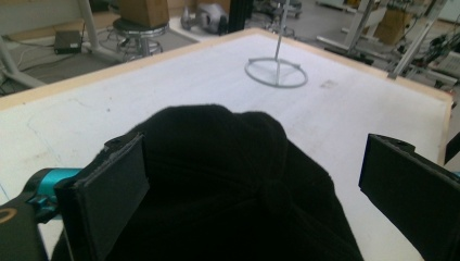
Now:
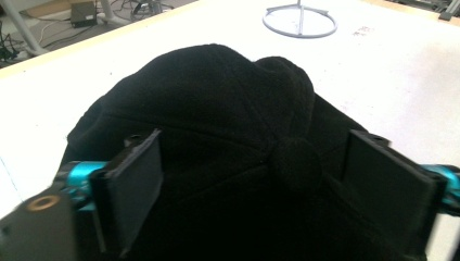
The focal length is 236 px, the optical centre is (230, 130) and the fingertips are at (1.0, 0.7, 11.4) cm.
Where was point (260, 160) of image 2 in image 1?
[251, 194]
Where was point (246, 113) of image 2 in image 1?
[241, 161]
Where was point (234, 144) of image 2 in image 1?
[234, 183]
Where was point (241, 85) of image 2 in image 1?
[236, 139]
